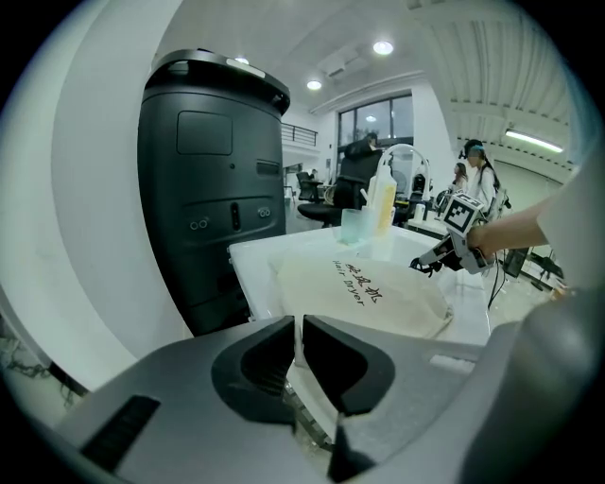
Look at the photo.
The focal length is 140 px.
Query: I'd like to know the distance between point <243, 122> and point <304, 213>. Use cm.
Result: 89.7 cm
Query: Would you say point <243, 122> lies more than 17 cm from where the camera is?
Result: yes
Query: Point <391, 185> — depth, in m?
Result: I'd say 0.449 m.
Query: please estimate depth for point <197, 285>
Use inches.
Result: Roughly 14.9 in from the viewpoint.
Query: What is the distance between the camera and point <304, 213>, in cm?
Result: 121.0 cm from the camera.
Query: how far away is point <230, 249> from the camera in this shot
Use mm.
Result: The camera is 307 mm from point <230, 249>.
